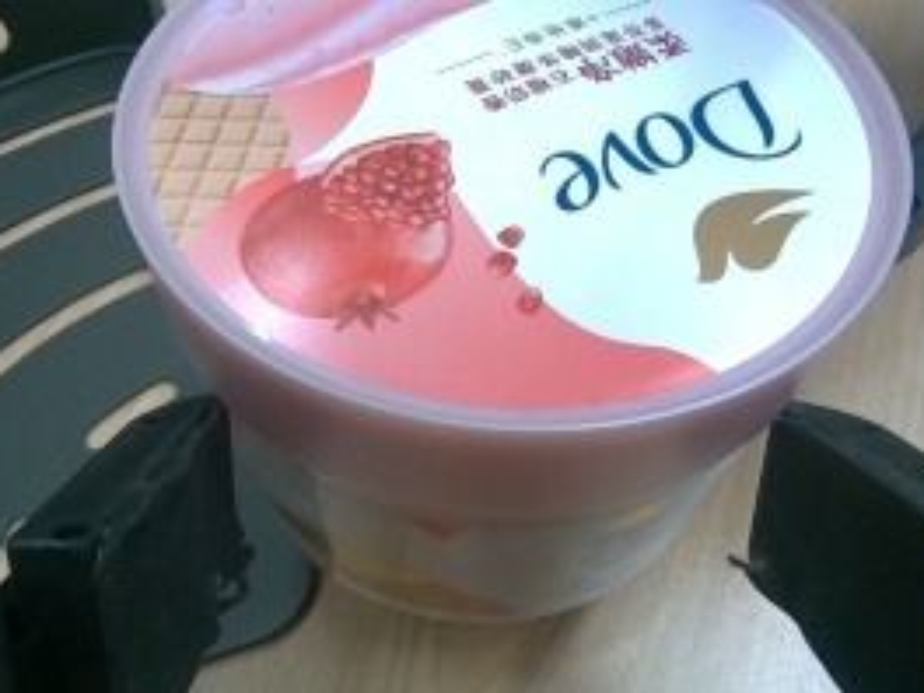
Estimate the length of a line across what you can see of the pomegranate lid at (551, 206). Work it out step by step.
Real size ≈ 7.8 cm
Endpoints: (127, 206), (904, 206)
Apparent size = 904 − 127 = 777 px
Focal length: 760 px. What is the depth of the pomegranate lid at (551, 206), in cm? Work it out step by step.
Distance = focal length × real size / apparent size = 760 × 7.8 / 777 = 7.6 cm
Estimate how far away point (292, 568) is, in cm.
16.7
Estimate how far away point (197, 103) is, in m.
0.082
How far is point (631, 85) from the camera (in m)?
0.083
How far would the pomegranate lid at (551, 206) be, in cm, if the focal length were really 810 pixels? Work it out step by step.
Distance = focal length × real size / apparent size = 810 × 7.8 / 777 = 8.1 cm
